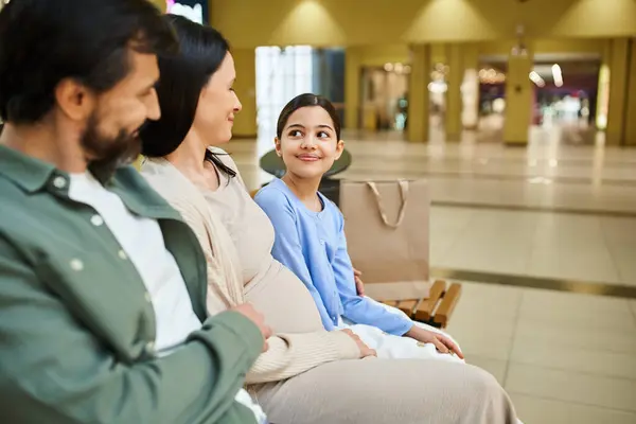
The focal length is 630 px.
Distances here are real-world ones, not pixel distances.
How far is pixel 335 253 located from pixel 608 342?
78.2 inches

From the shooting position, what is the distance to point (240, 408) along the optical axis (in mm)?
1052

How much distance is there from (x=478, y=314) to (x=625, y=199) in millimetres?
5212

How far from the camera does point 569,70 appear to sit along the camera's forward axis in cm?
3362

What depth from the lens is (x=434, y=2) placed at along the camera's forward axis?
49.6 ft

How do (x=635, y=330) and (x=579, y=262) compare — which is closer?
(x=635, y=330)

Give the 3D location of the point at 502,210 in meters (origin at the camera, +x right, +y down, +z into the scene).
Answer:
(2.09, -0.02, 7.08)

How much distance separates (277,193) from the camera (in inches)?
68.0

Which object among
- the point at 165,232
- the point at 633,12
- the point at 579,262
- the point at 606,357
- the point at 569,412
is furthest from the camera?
the point at 633,12

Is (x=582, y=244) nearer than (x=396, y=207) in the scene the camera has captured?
No

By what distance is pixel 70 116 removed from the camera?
842mm

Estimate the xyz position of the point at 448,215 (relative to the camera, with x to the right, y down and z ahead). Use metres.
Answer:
(1.41, 0.04, 6.76)

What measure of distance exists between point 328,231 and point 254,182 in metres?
7.27

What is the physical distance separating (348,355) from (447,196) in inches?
276

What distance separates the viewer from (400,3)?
1532 cm

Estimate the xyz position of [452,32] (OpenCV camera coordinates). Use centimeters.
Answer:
(326, -437, 1521)

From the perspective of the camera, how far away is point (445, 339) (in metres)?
1.84

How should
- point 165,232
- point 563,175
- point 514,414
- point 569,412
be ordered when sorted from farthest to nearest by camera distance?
point 563,175
point 569,412
point 514,414
point 165,232

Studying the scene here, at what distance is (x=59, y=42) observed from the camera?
0.80m

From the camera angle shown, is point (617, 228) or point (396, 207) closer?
point (396, 207)

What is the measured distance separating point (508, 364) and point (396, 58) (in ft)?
81.9

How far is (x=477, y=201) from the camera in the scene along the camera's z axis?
7715mm

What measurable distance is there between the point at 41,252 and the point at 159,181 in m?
0.49
